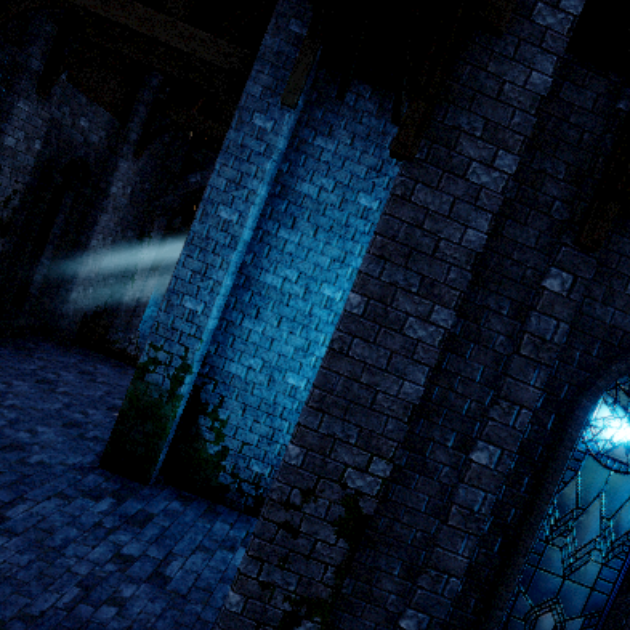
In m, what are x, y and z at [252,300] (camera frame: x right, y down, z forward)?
(-0.94, -0.22, 8.48)

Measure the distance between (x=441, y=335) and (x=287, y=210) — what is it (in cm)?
442

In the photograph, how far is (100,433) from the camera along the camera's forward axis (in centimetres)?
978

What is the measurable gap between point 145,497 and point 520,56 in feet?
24.9

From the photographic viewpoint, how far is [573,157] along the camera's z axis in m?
5.02

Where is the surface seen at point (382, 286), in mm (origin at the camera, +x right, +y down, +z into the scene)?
(650, -267, 4768)

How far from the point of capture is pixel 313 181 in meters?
8.35

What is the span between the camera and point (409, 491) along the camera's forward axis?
17.2ft

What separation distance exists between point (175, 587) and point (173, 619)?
0.57m

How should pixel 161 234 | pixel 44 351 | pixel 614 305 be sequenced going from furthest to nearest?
pixel 161 234 > pixel 44 351 > pixel 614 305

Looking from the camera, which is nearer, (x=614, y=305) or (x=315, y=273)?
(x=614, y=305)

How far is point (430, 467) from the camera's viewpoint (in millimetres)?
5215

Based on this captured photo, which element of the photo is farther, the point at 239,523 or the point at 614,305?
the point at 239,523

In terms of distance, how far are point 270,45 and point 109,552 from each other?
24.0 feet

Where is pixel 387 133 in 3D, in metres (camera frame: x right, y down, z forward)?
(1.19, -2.86, 8.21)

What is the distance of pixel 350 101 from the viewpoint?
8.28 m

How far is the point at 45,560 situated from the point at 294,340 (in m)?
4.22

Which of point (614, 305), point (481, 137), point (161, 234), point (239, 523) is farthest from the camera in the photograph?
point (161, 234)

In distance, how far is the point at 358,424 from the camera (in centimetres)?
480

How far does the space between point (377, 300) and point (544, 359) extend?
6.18 feet

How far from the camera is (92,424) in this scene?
10085 millimetres

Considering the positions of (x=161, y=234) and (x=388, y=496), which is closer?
(x=388, y=496)

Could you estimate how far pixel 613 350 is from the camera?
196 inches
